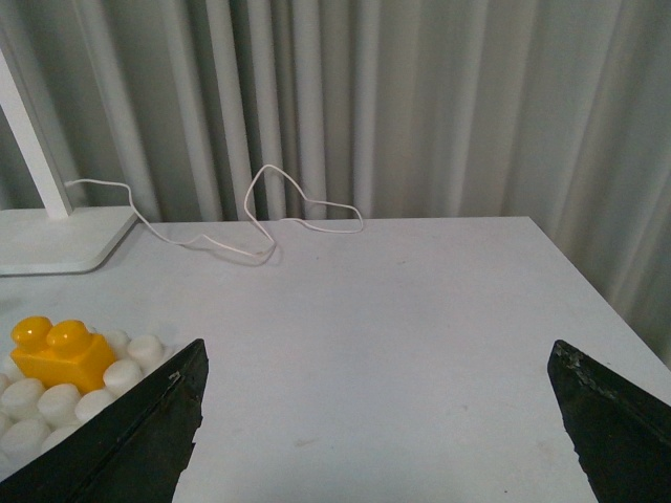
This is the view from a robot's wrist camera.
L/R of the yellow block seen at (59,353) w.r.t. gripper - Left
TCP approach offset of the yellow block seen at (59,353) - 6 in
